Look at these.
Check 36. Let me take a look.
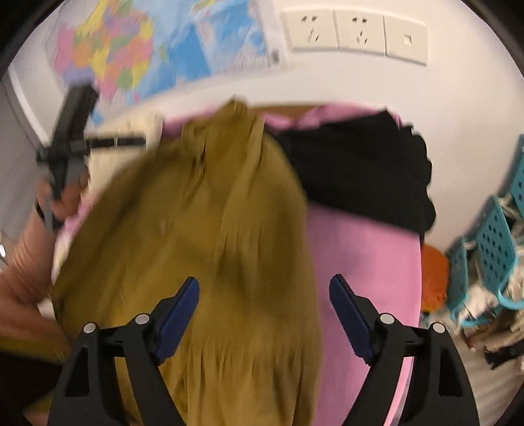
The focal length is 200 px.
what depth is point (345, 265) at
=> Roughly 220 millimeters.
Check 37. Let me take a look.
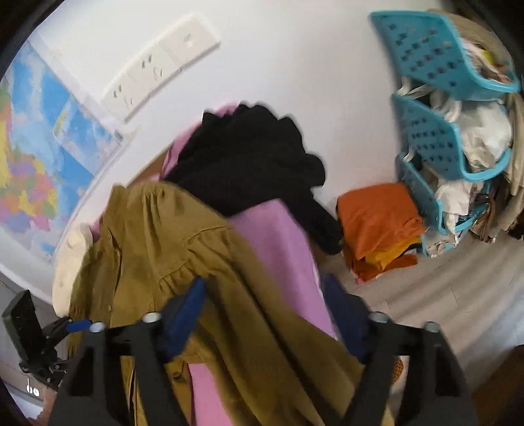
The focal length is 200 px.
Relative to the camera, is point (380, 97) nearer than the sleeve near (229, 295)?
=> No
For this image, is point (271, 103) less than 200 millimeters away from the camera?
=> No
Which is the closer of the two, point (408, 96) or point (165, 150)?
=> Closer: point (408, 96)
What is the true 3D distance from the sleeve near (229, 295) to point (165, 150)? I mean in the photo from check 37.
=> ~438 millimeters
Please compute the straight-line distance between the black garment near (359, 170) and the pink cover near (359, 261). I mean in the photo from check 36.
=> It comes to 134 millimeters.
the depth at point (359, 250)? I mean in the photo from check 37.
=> I'd estimate 531 millimeters.
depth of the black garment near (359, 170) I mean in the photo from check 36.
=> Looks like 265 millimeters.
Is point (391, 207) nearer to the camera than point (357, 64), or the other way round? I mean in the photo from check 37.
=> Point (357, 64) sits closer.
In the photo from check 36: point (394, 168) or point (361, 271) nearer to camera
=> Looks like point (361, 271).
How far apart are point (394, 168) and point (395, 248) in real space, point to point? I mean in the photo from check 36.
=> That's roughly 146 millimeters.
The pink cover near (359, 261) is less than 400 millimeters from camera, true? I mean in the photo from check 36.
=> Yes
